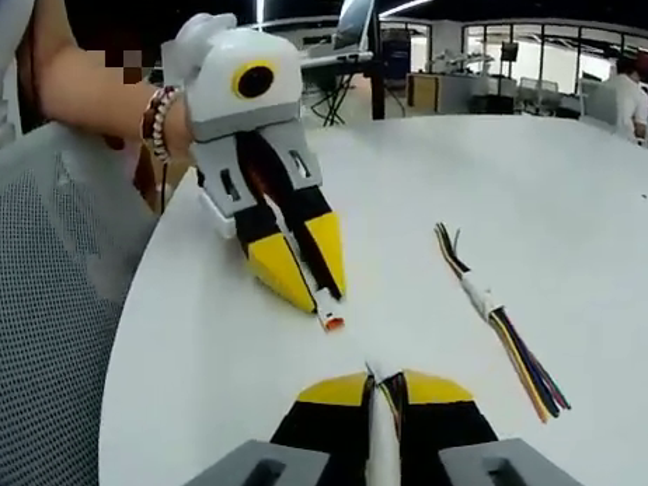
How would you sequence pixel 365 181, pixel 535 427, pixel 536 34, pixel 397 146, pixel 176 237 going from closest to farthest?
pixel 535 427
pixel 176 237
pixel 365 181
pixel 397 146
pixel 536 34

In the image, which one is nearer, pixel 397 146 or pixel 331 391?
pixel 331 391

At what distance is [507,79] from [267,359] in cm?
565.2

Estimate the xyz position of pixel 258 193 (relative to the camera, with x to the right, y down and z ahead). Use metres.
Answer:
(-0.042, -0.031, 0.186)

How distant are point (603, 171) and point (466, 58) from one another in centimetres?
532.2

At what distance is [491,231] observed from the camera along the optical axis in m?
0.207

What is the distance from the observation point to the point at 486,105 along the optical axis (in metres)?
3.965

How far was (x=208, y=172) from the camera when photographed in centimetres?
17.7

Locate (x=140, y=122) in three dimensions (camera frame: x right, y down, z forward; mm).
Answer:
(-173, -107, 218)

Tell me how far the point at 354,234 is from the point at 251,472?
0.192 m

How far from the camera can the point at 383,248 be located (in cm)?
20.8

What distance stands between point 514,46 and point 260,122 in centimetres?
504.3

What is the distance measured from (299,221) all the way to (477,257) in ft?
0.401

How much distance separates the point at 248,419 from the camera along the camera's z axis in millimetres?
115

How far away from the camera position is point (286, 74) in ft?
0.539

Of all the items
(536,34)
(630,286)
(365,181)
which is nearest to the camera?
(630,286)

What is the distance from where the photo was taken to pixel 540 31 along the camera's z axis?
340.0 centimetres

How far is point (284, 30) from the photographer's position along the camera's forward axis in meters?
5.067

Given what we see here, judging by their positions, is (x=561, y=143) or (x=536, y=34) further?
(x=536, y=34)

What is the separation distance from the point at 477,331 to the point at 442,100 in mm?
5095

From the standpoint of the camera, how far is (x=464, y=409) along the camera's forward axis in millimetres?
72

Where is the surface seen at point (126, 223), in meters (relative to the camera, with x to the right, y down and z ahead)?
(-0.211, -0.020, 0.263)

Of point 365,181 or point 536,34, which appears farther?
point 536,34
